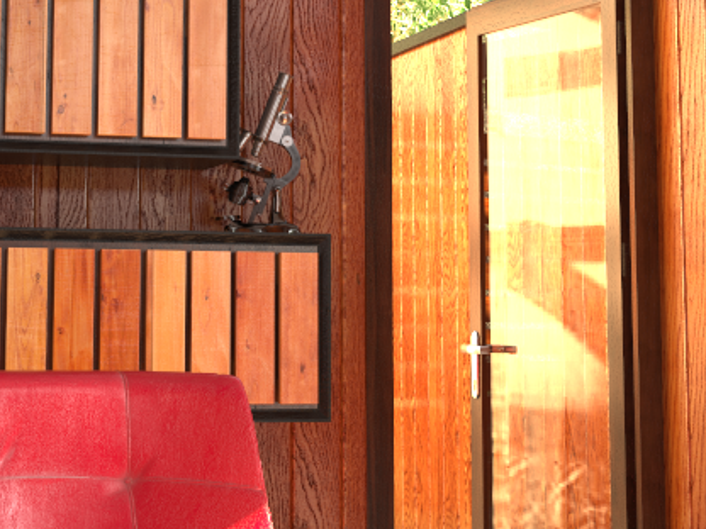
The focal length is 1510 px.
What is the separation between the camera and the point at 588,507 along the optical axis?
12.9ft

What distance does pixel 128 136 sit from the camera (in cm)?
303

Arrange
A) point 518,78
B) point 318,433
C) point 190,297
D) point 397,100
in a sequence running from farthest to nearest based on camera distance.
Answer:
point 397,100 → point 518,78 → point 318,433 → point 190,297

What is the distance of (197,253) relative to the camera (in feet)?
10.0

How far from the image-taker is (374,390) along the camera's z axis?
352 cm

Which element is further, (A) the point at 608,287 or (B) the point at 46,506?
(A) the point at 608,287

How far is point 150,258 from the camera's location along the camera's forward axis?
303cm

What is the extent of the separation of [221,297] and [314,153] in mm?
553

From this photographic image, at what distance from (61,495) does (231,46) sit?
47.7 inches

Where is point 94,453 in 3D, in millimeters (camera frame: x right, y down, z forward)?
(-385, 282, 2241)

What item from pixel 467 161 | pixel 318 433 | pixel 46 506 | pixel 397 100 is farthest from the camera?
pixel 397 100

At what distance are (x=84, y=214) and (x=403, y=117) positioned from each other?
221 cm

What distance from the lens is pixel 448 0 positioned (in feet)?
39.4

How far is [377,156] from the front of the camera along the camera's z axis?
353 cm

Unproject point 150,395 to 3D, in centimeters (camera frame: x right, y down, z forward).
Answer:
(-30, 20, 224)

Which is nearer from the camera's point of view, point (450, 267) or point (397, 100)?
point (450, 267)

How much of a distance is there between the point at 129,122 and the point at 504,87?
1520 mm

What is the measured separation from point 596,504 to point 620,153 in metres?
0.88

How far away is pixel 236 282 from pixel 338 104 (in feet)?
2.04

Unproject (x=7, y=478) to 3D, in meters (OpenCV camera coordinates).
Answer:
(-0.51, 0.32, 2.20)

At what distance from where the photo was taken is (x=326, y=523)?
11.4ft

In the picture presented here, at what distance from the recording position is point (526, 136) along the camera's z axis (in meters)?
4.16

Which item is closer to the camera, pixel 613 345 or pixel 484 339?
pixel 613 345
